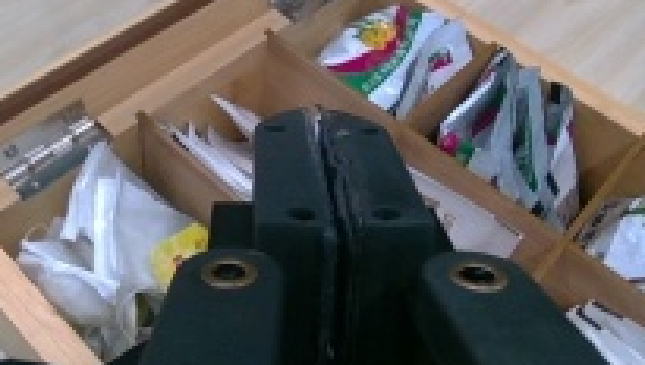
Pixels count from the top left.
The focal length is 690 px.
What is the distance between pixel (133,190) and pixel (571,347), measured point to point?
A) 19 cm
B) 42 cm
A)
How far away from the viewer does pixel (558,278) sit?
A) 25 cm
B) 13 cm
A)
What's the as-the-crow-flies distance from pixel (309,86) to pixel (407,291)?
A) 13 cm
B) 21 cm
B)
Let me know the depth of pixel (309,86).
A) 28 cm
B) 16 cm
A)
